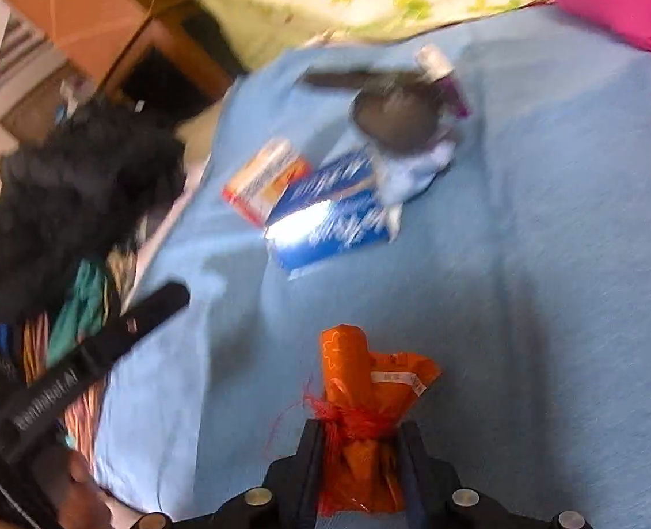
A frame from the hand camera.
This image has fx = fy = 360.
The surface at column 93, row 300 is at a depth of 564 mm.
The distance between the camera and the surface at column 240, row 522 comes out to 60 mm.
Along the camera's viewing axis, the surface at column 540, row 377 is 118 mm out.
